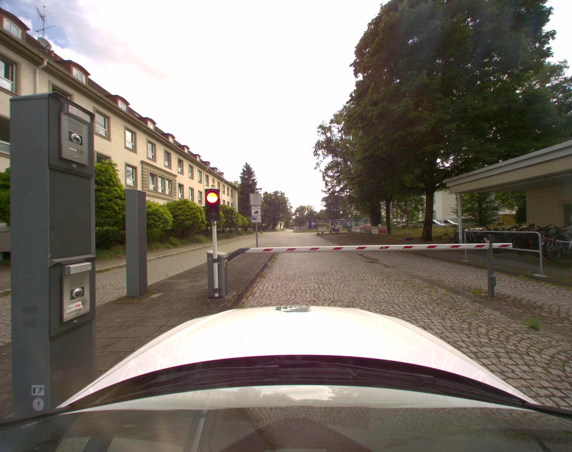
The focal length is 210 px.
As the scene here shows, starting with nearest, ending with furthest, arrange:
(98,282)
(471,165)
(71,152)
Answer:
(71,152) → (98,282) → (471,165)

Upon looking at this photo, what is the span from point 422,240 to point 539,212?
6392 millimetres

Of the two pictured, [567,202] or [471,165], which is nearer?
[567,202]

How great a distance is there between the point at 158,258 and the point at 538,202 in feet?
70.8

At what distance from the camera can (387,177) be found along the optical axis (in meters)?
17.9

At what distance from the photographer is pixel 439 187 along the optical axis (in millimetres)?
16170

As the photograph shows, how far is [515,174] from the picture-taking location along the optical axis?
840cm

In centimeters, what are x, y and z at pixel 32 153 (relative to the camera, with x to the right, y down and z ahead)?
(-158, -43, 131)

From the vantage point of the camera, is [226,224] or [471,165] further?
[226,224]

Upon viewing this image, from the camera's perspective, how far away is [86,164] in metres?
1.48

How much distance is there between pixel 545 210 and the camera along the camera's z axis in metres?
10.9

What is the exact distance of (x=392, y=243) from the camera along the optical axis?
16.5m

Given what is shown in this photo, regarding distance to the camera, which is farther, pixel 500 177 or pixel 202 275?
pixel 500 177

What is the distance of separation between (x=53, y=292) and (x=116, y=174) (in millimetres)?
7801

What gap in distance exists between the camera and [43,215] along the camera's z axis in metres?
1.30

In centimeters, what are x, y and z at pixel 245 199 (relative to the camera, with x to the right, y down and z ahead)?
(-1102, -613, 5359)

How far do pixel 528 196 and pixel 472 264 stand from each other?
322 inches

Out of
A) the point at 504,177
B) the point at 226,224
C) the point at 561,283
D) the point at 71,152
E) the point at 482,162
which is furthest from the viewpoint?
the point at 226,224

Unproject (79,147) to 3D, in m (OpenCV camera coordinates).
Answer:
(-1.42, -0.52, 1.45)

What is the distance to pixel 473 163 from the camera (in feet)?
40.8

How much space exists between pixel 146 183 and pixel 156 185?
1662 millimetres

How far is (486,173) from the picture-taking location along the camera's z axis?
9630mm

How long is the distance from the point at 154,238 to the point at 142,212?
2.88m
